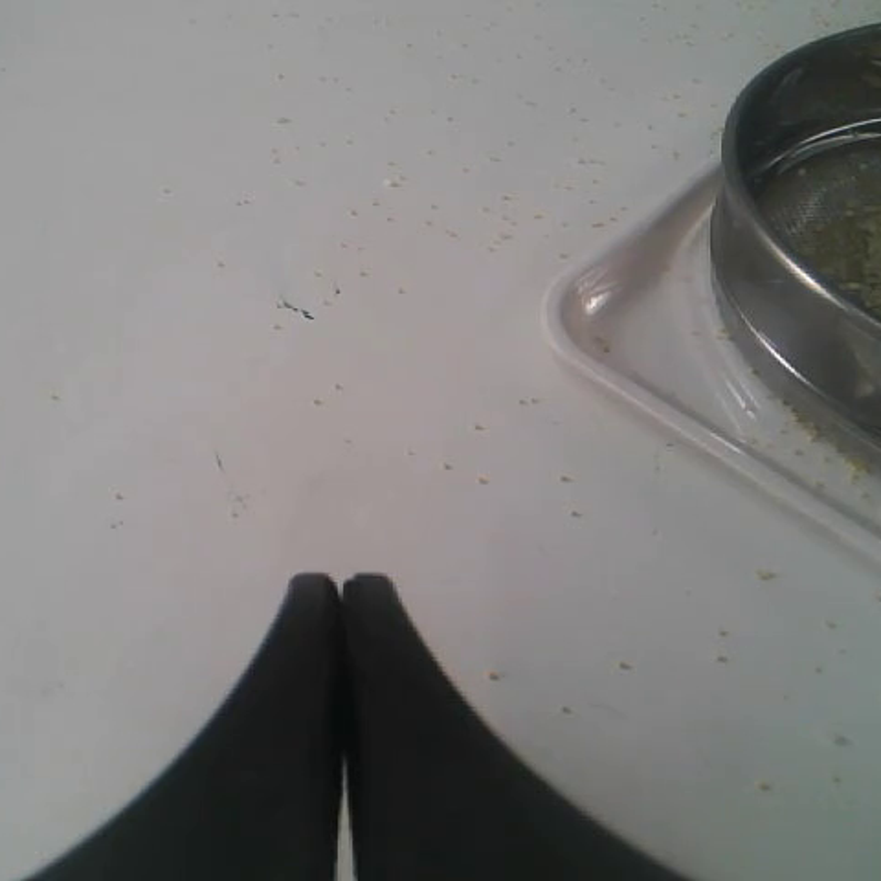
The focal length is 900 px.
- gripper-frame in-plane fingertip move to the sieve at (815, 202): right: 0.176 m, then up: 0.023 m
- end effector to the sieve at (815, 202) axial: 0.234 m
